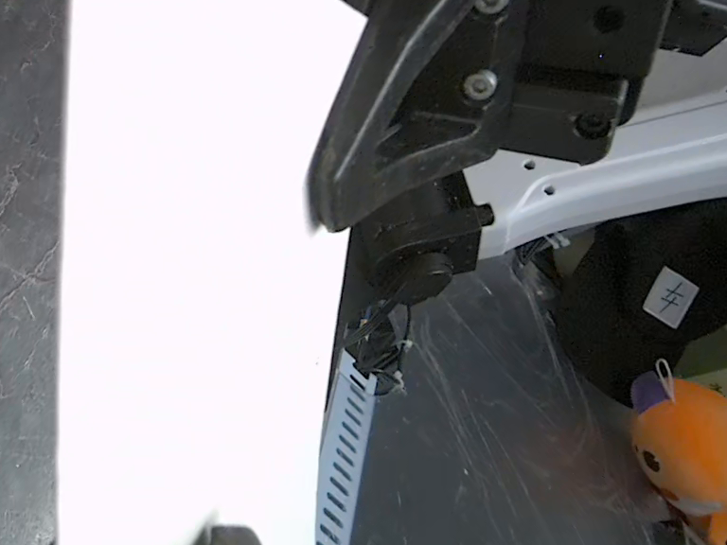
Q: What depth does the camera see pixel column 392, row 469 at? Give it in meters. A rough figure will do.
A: 0.52
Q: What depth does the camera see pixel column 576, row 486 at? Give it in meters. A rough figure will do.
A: 0.72
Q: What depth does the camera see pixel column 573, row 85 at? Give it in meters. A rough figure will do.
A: 0.18
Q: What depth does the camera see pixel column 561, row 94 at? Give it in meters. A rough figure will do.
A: 0.17
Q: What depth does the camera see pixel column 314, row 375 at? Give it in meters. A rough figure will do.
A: 0.14
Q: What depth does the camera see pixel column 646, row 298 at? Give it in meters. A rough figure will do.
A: 0.81
